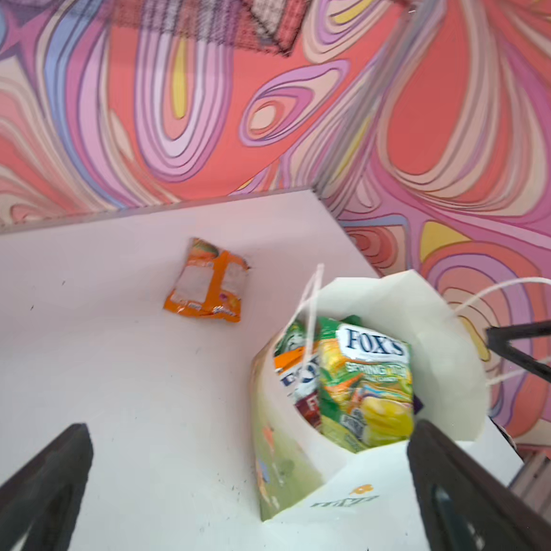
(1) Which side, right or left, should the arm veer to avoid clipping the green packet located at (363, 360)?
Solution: Left
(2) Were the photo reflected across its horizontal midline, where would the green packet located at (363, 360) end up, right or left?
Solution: Right
